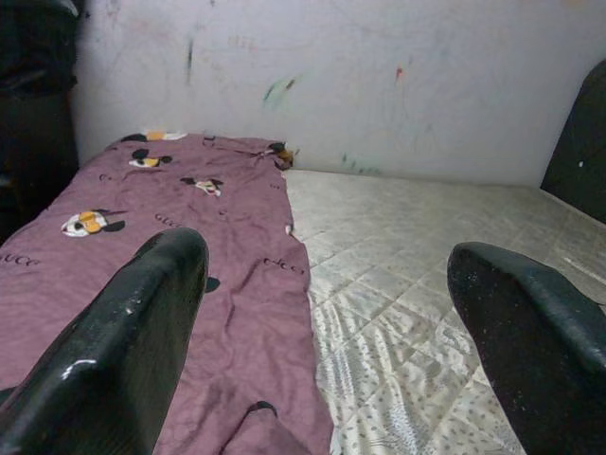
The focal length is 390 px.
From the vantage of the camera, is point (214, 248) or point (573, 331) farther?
point (214, 248)

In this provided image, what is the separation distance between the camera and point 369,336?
66.7 cm

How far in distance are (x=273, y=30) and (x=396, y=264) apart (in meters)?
0.856

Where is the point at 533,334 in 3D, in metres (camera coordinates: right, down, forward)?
(0.041, 0.019, 0.068)

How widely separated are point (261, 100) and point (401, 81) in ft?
1.628

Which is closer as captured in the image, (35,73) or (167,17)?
(35,73)

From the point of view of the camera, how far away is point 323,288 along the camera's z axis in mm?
778

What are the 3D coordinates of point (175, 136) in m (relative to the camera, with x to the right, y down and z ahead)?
(-0.439, -0.310, 1.299)

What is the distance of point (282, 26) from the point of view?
4.037 feet

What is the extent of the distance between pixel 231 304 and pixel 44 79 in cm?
78.0

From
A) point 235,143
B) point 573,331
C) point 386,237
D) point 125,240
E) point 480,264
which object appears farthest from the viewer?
point 235,143

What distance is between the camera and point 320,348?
24.74 inches

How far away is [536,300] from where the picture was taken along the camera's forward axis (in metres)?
0.068

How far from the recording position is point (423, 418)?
1.743 feet

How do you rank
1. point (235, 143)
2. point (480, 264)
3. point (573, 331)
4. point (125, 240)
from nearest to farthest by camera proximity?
1. point (573, 331)
2. point (480, 264)
3. point (125, 240)
4. point (235, 143)

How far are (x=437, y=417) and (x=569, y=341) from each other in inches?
21.84

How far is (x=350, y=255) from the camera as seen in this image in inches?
35.74

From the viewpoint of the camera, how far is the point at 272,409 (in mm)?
473

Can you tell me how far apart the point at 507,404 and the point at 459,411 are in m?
0.554

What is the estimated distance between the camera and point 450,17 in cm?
127.2

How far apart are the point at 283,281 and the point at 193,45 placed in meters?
0.893

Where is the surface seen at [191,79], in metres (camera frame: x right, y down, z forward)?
(-0.375, -0.490, 1.265)

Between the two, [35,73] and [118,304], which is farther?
[35,73]
